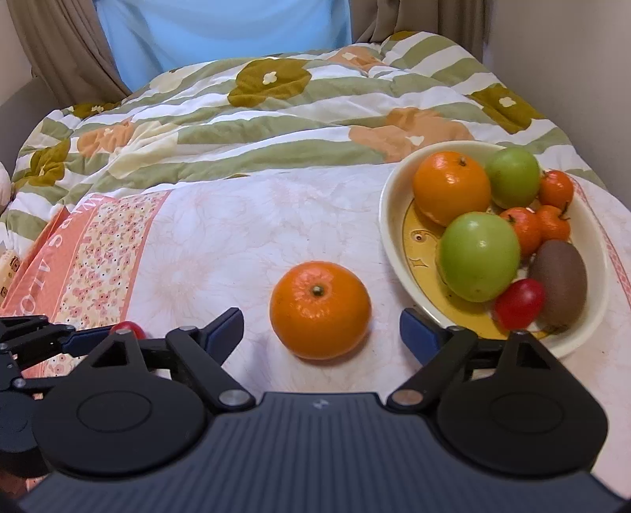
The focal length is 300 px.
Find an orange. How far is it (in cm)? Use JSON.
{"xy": [318, 305], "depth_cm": 14.9}
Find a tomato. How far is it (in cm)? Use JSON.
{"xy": [518, 307], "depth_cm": 14.5}
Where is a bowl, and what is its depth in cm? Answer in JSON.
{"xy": [393, 236], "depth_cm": 18.7}
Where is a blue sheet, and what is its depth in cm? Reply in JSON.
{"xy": [152, 36], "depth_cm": 95.7}
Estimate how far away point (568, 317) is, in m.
0.134
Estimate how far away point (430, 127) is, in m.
0.586
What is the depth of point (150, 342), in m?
0.081
